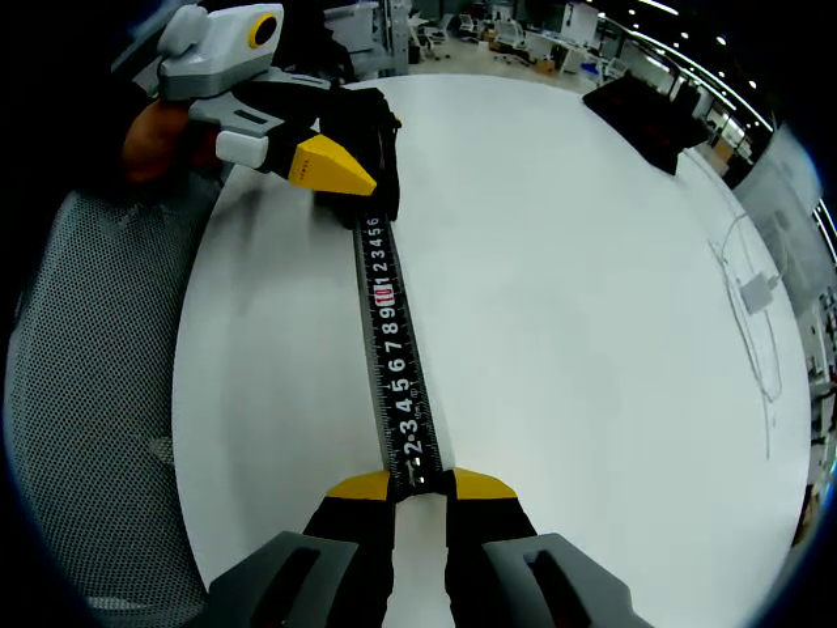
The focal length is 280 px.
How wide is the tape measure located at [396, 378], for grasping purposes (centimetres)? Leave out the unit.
2.4

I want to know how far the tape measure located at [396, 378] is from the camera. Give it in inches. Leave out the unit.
4.7

